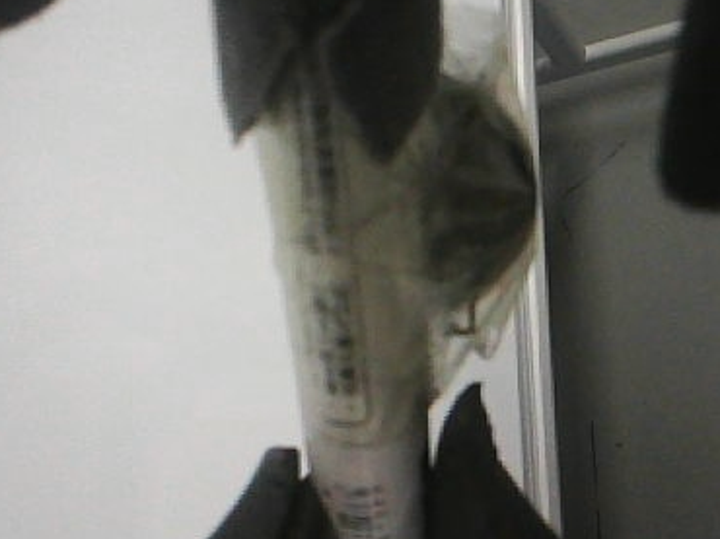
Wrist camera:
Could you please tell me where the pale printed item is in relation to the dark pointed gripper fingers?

It is between the dark pointed gripper fingers.

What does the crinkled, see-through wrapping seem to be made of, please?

It seems to be made of thin, clear plastic.

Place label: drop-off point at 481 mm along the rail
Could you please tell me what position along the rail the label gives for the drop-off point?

The label gives the drop-off point as 481 mm along the rail.

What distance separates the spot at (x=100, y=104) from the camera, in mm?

343

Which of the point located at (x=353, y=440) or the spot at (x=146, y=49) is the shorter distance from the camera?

point located at (x=353, y=440)

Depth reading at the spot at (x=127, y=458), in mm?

318

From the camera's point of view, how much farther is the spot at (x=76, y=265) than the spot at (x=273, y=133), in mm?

241

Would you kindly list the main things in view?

Dark gripper fingers, a pale printed package, a white surface, a metal-looking edge and a grey area.

